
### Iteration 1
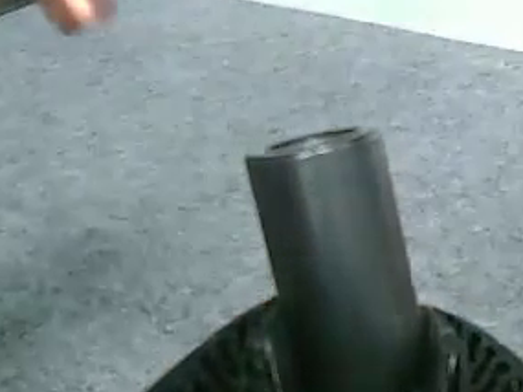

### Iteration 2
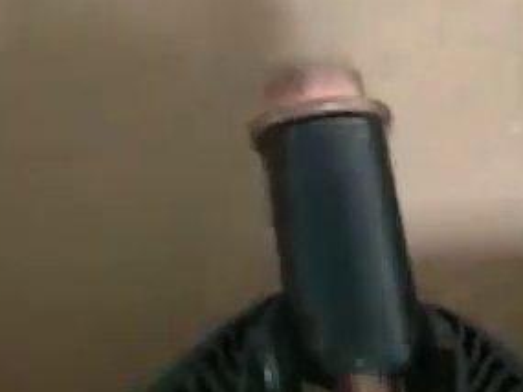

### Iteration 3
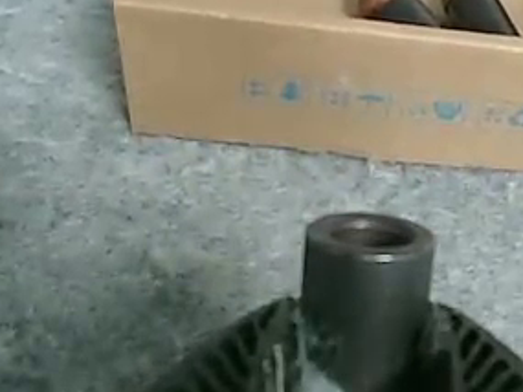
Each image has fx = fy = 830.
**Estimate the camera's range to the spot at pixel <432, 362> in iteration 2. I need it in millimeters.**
116 mm

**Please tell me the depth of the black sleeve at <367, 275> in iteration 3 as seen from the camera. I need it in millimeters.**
117 mm

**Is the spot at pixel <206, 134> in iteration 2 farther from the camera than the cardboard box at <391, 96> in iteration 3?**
No

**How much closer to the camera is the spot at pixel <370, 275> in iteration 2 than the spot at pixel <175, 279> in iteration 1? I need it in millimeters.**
258 mm

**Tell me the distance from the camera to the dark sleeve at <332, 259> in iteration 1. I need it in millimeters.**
113 mm

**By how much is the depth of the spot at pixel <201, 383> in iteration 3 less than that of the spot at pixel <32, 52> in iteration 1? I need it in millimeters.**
534 mm

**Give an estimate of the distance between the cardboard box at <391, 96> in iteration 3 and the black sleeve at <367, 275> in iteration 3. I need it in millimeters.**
116 mm

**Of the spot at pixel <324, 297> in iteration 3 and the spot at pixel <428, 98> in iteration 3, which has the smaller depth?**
The spot at pixel <324, 297> in iteration 3

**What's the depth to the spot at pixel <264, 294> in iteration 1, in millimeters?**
354 mm

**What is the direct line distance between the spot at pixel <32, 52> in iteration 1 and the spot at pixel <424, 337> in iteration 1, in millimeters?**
569 mm

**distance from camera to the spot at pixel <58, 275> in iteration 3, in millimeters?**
219 mm

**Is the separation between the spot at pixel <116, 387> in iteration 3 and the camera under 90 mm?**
No

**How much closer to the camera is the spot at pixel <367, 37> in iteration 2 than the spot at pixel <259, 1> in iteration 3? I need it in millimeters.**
123 mm

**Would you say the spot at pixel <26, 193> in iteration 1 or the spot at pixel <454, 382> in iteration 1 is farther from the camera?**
The spot at pixel <26, 193> in iteration 1

